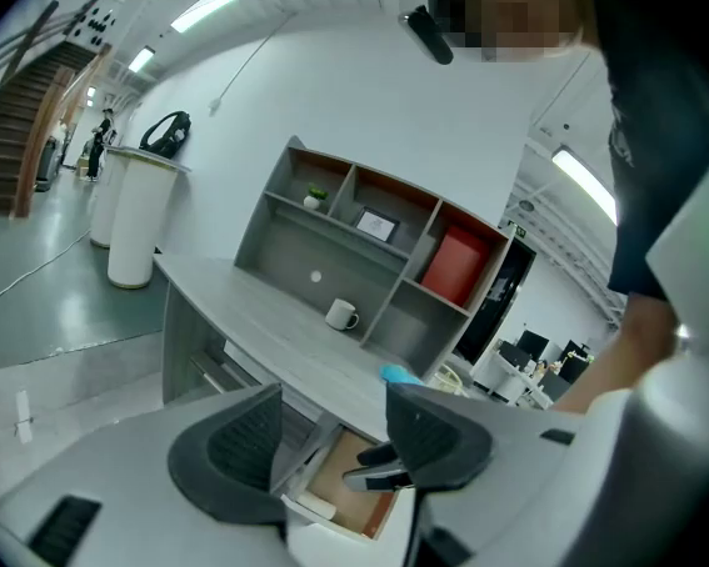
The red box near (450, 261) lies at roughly 64.1 cm from the camera.
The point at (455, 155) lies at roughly 65.0 cm from the camera.
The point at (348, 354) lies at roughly 54.1 cm from the camera.
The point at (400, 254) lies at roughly 58.9 cm from the camera.
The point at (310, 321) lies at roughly 62.3 cm from the camera.
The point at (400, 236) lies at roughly 71.2 cm from the camera.
